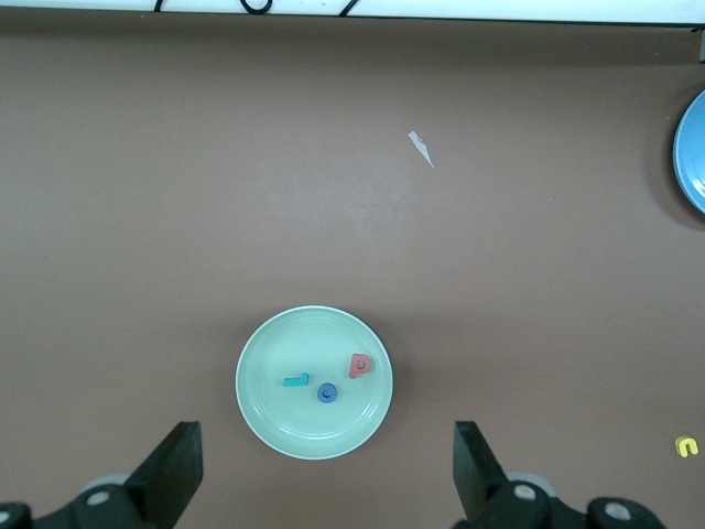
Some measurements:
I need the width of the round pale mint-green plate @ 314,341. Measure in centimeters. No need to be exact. The real-world width of the round pale mint-green plate @ 314,341 is close to 20 cm.
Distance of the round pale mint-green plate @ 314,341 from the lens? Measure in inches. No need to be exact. Looking through the camera, the round pale mint-green plate @ 314,341 is about 22 in away.
